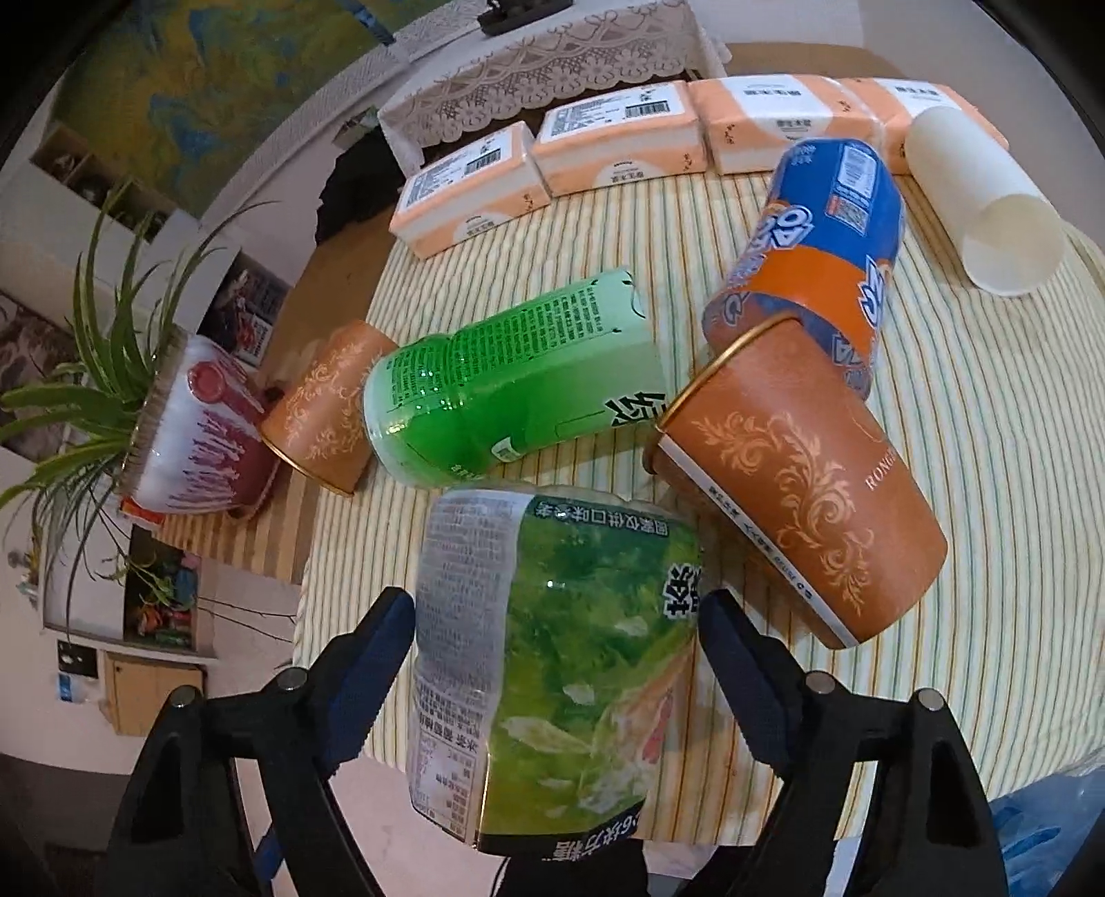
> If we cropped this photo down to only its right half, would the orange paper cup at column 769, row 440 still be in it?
yes
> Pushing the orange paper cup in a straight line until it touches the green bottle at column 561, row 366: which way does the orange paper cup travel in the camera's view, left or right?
left
